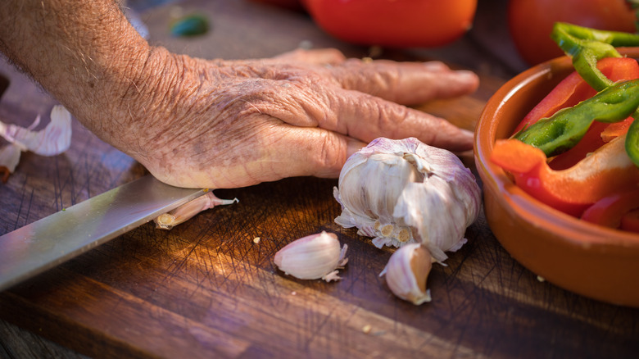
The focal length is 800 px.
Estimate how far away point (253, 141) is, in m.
0.320
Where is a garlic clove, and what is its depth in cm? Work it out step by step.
Pixel: (189, 211)
Edge pixels: (156, 224), (237, 198)
Size in the image = √((237 − 156)² + (224 − 198)²) = 85 px
Real size ≈ 3.4 cm
Distance from the camera = focal length × real size / size in the image = 800 × 3.4 / 85 = 32.0 cm
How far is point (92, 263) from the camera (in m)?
0.306
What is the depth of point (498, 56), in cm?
45.7
